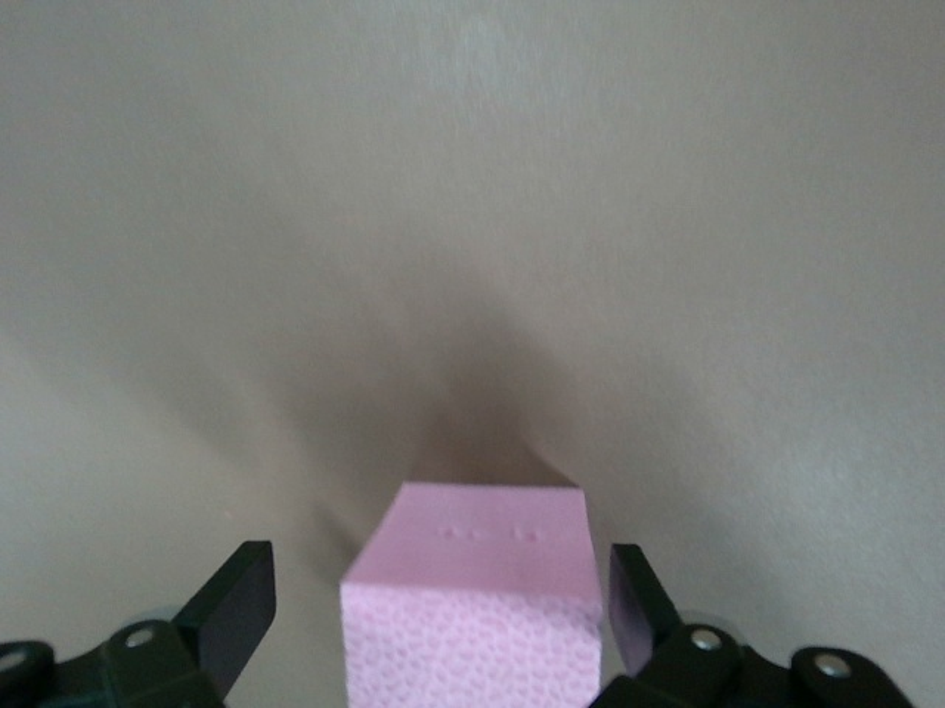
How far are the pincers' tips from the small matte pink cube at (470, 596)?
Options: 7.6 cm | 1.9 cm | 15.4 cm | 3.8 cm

3.8 cm

